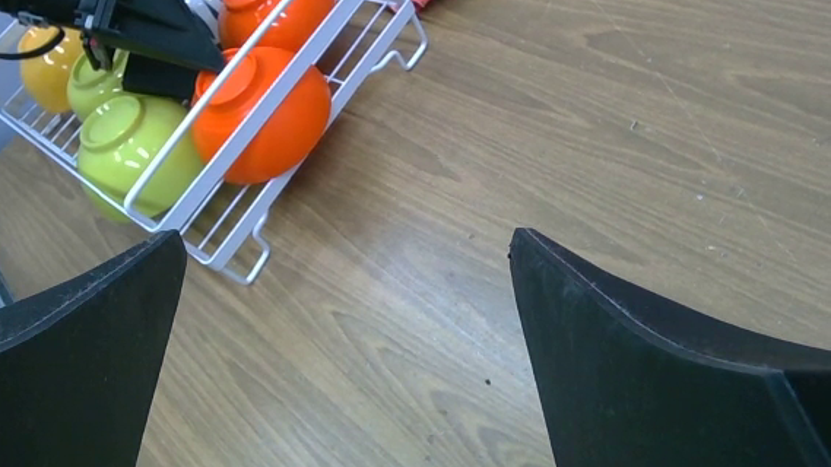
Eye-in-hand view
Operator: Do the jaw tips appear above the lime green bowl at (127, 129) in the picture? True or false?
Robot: False.
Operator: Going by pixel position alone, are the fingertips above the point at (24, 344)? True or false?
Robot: True.
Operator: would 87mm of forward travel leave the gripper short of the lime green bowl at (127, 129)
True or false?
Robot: true
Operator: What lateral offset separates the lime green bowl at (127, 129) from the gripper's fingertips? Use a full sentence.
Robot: The arm's lateral step to align the jaws with the lime green bowl at (127, 129) is 170mm to the left.
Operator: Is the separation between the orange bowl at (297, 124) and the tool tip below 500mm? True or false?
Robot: true
